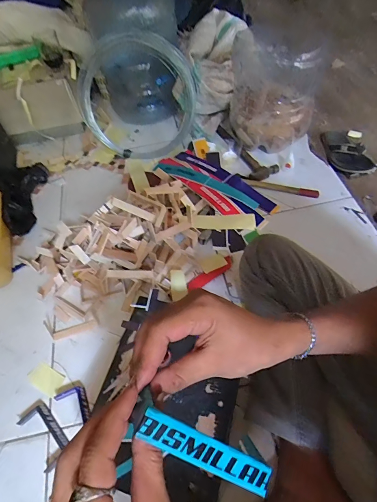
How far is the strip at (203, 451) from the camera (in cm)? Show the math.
Edge pixels: (141, 421), (268, 485)
True span: about 9.6 cm
Span in pixels = sqrt((268 - 141)^2 + (485 - 421)^2) = 142 px
Focal length: about 320 px
Distance from the camera = focal length * true span / span in pixels = 320 * 9.6 / 142 = 21.6 cm
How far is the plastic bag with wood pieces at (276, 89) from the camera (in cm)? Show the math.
Edge pixels: (268, 31), (268, 153)
True span: about 34.8 cm
Span in pixels = 153 - 31 = 122 px
Distance from the camera = focal length * true span / span in pixels = 320 * 34.8 / 122 = 91.3 cm
